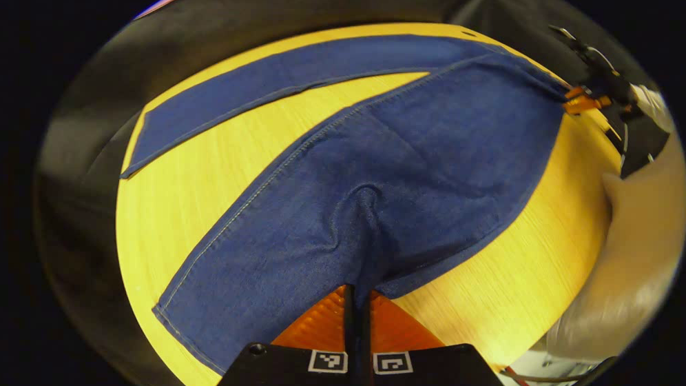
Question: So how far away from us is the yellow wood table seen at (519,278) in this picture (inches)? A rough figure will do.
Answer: 5 inches

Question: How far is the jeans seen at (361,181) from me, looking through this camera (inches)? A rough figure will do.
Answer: 7 inches

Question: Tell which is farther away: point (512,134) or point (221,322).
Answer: point (512,134)

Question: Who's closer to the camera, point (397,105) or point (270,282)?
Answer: point (270,282)

